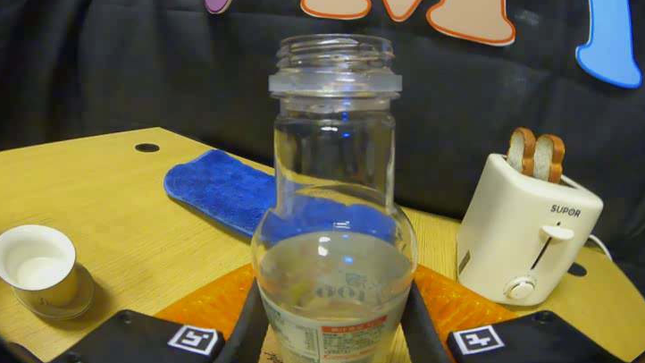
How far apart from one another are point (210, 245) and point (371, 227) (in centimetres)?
28.3

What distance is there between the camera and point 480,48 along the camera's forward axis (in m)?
0.345

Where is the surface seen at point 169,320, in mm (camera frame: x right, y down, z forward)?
(-60, 65, 87)

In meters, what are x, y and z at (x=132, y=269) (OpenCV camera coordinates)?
(-0.199, 0.114, 0.238)

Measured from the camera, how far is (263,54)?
1.631ft

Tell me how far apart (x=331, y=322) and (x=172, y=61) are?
29.64 inches

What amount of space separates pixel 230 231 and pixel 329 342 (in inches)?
11.36

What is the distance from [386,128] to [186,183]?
0.370 m

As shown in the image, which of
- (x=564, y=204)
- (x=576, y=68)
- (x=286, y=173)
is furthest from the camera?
(x=576, y=68)

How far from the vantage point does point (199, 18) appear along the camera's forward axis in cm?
51.7

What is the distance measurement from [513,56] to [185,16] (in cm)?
71.8

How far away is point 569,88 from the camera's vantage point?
305 mm

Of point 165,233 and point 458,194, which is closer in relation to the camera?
point 165,233

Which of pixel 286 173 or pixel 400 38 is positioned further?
pixel 400 38

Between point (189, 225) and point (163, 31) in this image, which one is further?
point (163, 31)

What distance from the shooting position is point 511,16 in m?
0.298

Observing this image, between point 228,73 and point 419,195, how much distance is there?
48.1 cm

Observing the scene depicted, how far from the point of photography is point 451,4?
1.079ft

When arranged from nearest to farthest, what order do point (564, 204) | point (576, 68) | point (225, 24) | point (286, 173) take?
1. point (286, 173)
2. point (564, 204)
3. point (576, 68)
4. point (225, 24)

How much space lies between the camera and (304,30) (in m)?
0.445

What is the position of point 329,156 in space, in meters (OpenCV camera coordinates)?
(0.002, -0.009, 0.086)

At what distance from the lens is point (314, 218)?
9.4 centimetres

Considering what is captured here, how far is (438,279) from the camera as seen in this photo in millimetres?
123
